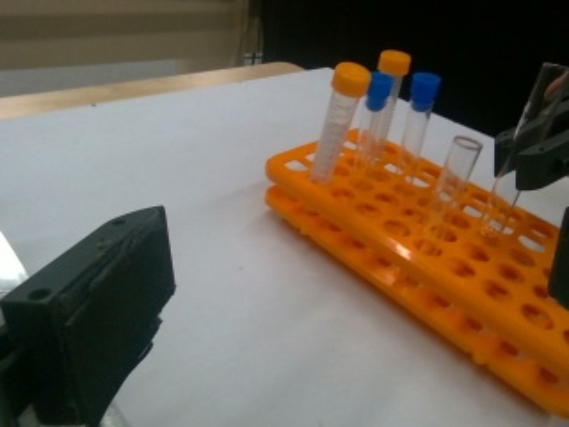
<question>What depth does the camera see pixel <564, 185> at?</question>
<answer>Approximately 411 millimetres.</answer>
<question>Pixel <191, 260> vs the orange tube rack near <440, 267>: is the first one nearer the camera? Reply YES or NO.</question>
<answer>NO.</answer>
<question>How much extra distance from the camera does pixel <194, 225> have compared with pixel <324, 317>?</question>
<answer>Approximately 55 millimetres.</answer>
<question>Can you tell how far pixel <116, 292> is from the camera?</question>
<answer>Approximately 71 millimetres.</answer>
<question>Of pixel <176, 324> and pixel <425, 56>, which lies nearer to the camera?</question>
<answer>Pixel <176, 324>.</answer>
